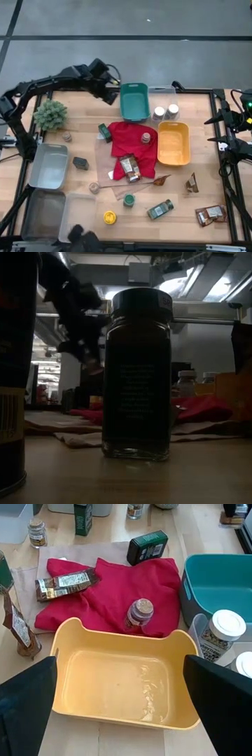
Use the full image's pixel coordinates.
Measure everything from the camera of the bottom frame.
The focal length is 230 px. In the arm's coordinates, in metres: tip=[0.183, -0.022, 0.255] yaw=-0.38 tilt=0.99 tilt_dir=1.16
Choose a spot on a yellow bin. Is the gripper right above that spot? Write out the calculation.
Yellow bin: at (122, 678)
Where the gripper would land: (95, 751)
Offset right in the image ~ 0.043 m
Offset up in the image ~ 0.110 m
Image right, in the arm's axes = (cos(yaw), sin(yaw)) = (cos(-0.38), sin(-0.38)) = (0.929, -0.371)
Image up, in the arm's axes = (-sin(yaw), cos(yaw)) = (0.371, 0.929)
Move = offset right * image right + offset up * image up = 0.043 * (0.929, -0.371) + 0.110 * (0.371, 0.929) = (0.081, 0.086) m
Goal = tip + move = (0.183, -0.022) + (0.081, 0.086) = (0.264, 0.064) m
Length of the move = sqrt(0.081**2 + 0.086**2) = 0.118 m
Lined up (within 0.02 m)? 0.118 >= 0.02, so no
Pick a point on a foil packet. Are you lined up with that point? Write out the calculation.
Foil packet: at (65, 583)
Where the gripper would land: (95, 751)
Offset right in the image ~ -0.065 m
Offset up in the image ~ 0.295 m
Image right, in the arm's axes = (cos(yaw), sin(yaw)) = (cos(-0.38), sin(-0.38)) = (0.929, -0.371)
Image up, in the arm's axes = (-sin(yaw), cos(yaw)) = (0.371, 0.929)
Move = offset right * image right + offset up * image up = -0.065 * (0.929, -0.371) + 0.295 * (0.371, 0.929) = (0.049, 0.298) m
Goal = tip + move = (0.183, -0.022) + (0.049, 0.298) = (0.232, 0.276) m
Length of the move = sqrt(0.049**2 + 0.298**2) = 0.302 m
Lined up (within 0.02 m)? 0.302 >= 0.02, so no
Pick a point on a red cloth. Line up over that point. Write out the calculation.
Red cloth: at (107, 592)
Where the gripper would land: (95, 751)
Offset right in the image ~ 0.020 m
Offset up in the image ~ 0.279 m
Image right, in the arm's axes = (cos(yaw), sin(yaw)) = (cos(-0.38), sin(-0.38)) = (0.929, -0.371)
Image up, in the arm's axes = (-sin(yaw), cos(yaw)) = (0.371, 0.929)
Move = offset right * image right + offset up * image up = 0.020 * (0.929, -0.371) + 0.279 * (0.371, 0.929) = (0.122, 0.252) m
Goal = tip + move = (0.183, -0.022) + (0.122, 0.252) = (0.305, 0.230) m
Length of the move = sqrt(0.122**2 + 0.252**2) = 0.280 m
Lined up to begin with (within 0.02 m)? 0.280 >= 0.02, so no
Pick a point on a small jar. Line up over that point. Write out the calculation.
Small jar: at (139, 614)
Where the gripper would land: (95, 751)
Offset right in the image ~ 0.071 m
Offset up in the image ~ 0.201 m
Image right, in the arm's axes = (cos(yaw), sin(yaw)) = (cos(-0.38), sin(-0.38)) = (0.929, -0.371)
Image up, in the arm's axes = (-sin(yaw), cos(yaw)) = (0.371, 0.929)
Move = offset right * image right + offset up * image up = 0.071 * (0.929, -0.371) + 0.201 * (0.371, 0.929) = (0.141, 0.160) m
Goal = tip + move = (0.183, -0.022) + (0.141, 0.160) = (0.324, 0.138) m
Length of the move = sqrt(0.141**2 + 0.160**2) = 0.213 m
Lined up to begin with (within 0.02 m)? 0.213 >= 0.02, so no
